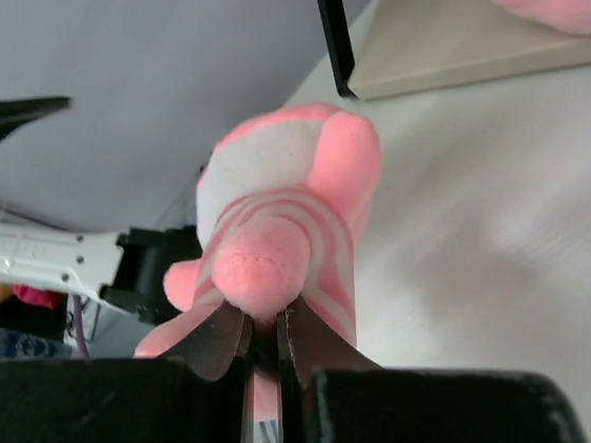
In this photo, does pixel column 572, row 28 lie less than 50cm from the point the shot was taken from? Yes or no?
Yes.
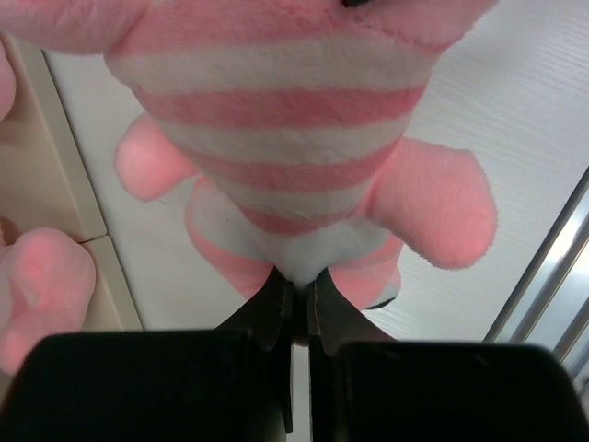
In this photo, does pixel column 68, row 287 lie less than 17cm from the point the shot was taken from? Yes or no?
No.
